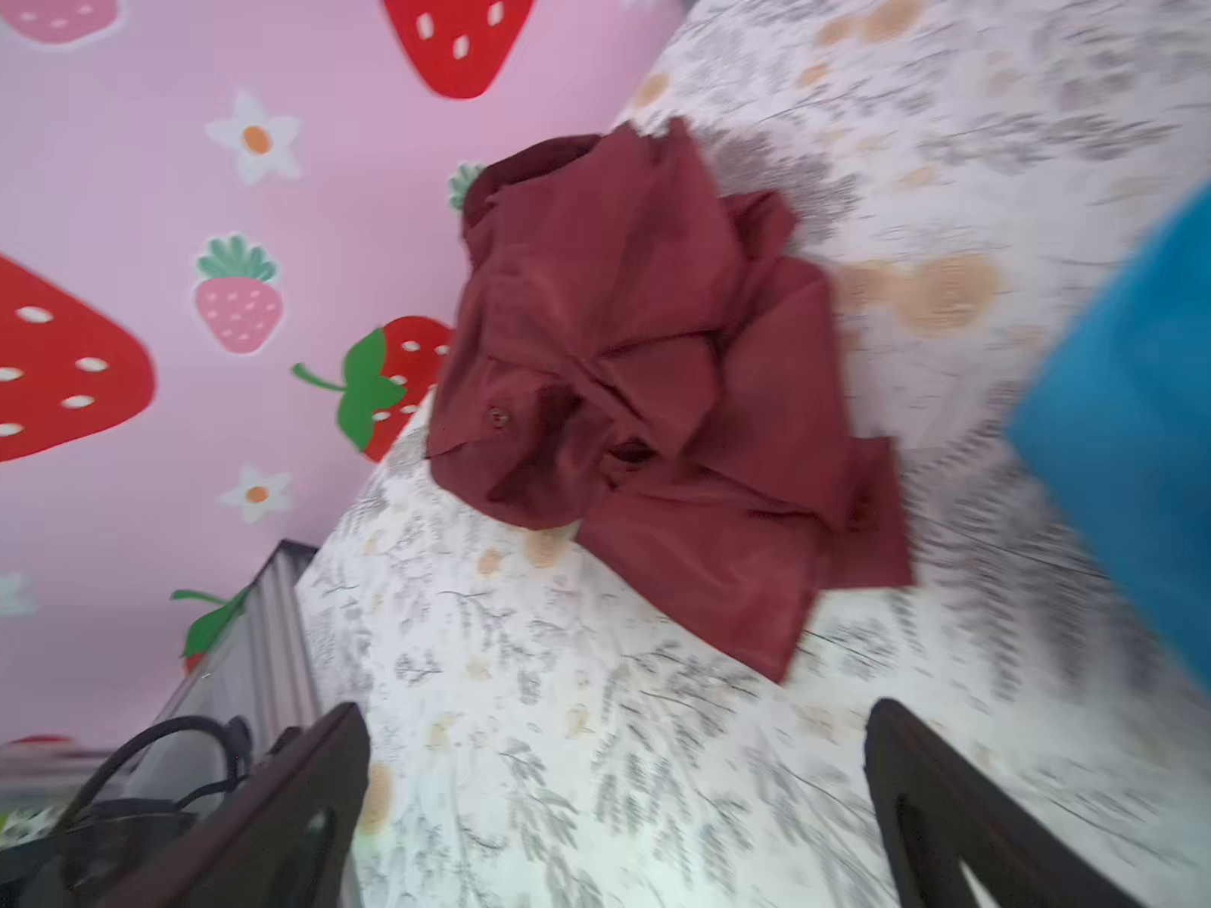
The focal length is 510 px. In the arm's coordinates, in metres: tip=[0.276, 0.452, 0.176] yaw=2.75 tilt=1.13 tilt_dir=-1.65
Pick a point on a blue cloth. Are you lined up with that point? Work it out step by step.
Blue cloth: at (1183, 421)
Where the gripper would land if lowered straight down: (829, 762)
Error right in the picture ~ 0.135 m
Error up in the picture ~ 0.081 m
Picture right, in the arm's axes = (cos(yaw), sin(yaw)) = (cos(2.75), sin(2.75)) = (-0.924, 0.382)
Picture up, in the arm's axes = (-sin(yaw), cos(yaw)) = (-0.382, -0.924)
Move = error right * picture right + error up * picture up = 0.135 * (-0.924, 0.382) + 0.081 * (-0.382, -0.924) = (-0.156, -0.023) m
Target = tip + move = (0.276, 0.452) + (-0.156, -0.023) = (0.120, 0.429) m
Distance to move = sqrt((-0.156)**2 + (-0.023)**2) = 0.158 m
Lined up (within 0.02 m)? 0.158 >= 0.02, so no
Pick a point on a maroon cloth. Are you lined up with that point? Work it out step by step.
Maroon cloth: at (638, 399)
Where the gripper would land if lowered straight down: (829, 762)
Error right in the picture ~ -0.044 m
Error up in the picture ~ 0.148 m
Picture right, in the arm's axes = (cos(yaw), sin(yaw)) = (cos(2.75), sin(2.75)) = (-0.924, 0.382)
Picture up, in the arm's axes = (-sin(yaw), cos(yaw)) = (-0.382, -0.924)
Move = error right * picture right + error up * picture up = -0.044 * (-0.924, 0.382) + 0.148 * (-0.382, -0.924) = (-0.016, -0.154) m
Target = tip + move = (0.276, 0.452) + (-0.016, -0.154) = (0.260, 0.298) m
Distance to move = sqrt((-0.016)**2 + (-0.154)**2) = 0.155 m
Lined up (within 0.02 m)? 0.155 >= 0.02, so no
